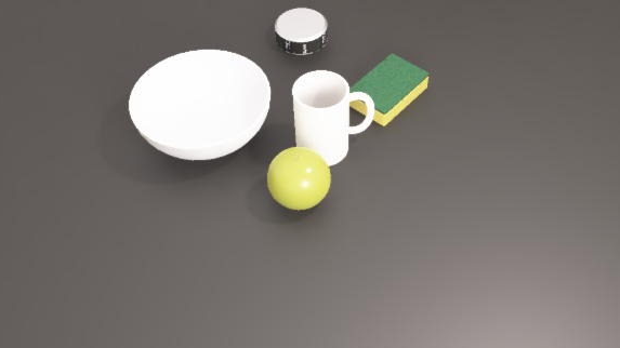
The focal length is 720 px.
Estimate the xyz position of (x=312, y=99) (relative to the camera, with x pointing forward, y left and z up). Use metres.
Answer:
(1.009, -0.003, 0.103)

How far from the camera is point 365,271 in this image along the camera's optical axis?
35.60 inches

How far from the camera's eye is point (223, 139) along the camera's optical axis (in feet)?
3.43

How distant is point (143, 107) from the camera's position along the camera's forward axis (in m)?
1.04

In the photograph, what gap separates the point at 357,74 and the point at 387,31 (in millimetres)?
115

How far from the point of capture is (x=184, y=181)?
1.01 m

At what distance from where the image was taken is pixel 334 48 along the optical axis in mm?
1173

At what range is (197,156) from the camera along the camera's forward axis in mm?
967

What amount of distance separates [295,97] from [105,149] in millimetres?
301

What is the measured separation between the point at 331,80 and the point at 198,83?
228 mm

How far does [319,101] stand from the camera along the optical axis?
101.4 cm

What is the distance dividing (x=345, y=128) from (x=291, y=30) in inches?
9.81

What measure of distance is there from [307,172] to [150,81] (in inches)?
11.75

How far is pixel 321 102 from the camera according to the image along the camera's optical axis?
1.02 m

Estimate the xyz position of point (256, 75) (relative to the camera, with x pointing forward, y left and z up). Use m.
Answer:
(1.053, 0.077, 0.144)

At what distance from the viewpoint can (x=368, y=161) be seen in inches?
40.06

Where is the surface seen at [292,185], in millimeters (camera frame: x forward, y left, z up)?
(913, 22, -14)
